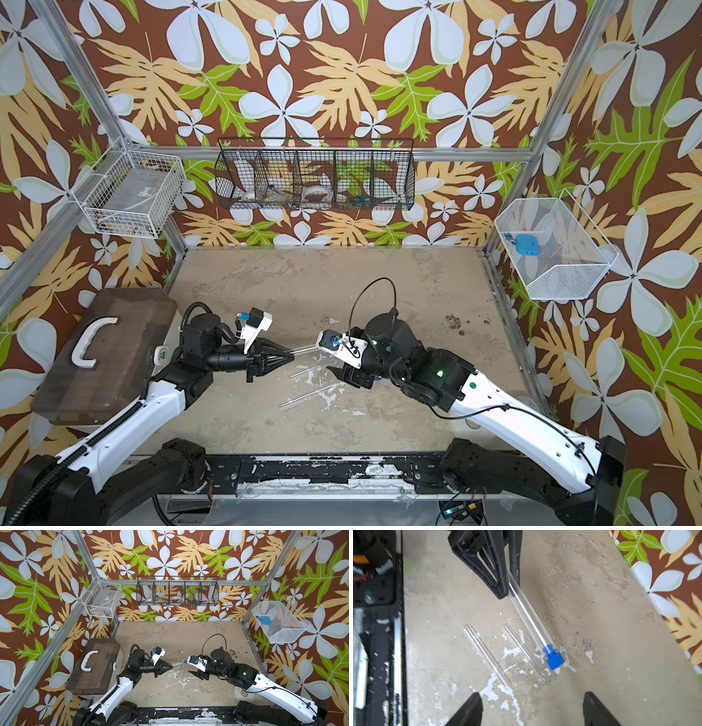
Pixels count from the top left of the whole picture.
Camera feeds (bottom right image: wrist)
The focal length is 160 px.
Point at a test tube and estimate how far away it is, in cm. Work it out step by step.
Pixel: (528, 616)
Edge pixels: (507, 577), (559, 667)
Size in pixels = √((559 - 507)² + (667 - 577)²) = 104 px
Physical size ≈ 9.5 cm
Distance = focal length · physical size / size in pixels = 160 · 9.5 / 104 = 14.6 cm
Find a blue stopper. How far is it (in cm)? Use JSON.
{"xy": [552, 656], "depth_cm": 14.3}
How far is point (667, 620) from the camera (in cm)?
54.9
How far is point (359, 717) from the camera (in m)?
0.246
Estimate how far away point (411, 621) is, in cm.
32.3
